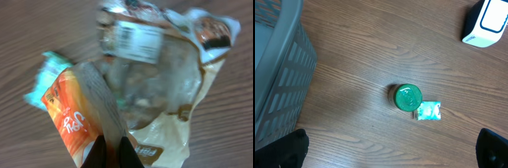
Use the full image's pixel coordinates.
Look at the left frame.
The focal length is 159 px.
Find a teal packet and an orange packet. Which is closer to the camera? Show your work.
Teal packet: pixel (50, 63), depth: about 20.8 cm
Orange packet: pixel (77, 123), depth: about 9.7 cm
Depths: 9.7 < 20.8
Closer: orange packet
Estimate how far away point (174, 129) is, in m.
0.196
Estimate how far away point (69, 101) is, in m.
0.101
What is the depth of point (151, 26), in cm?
16.8
